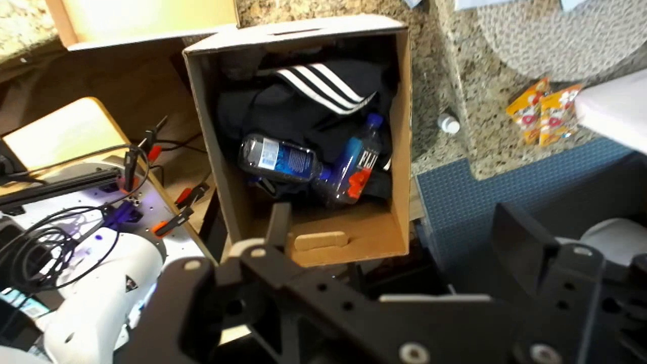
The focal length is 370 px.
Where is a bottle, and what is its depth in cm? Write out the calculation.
Position in the image: (275, 160)
Edges: (279, 181), (290, 143)
Span in pixels = √((290 - 279)² + (181 - 143)²) = 40 px
Real span ≈ 7.0 cm
Distance from the camera = focal length × real span / span in pixels = 370 × 7.0 / 40 = 64.8 cm
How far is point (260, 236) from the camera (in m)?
0.791
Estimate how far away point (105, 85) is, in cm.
151.4
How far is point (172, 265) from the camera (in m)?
0.108
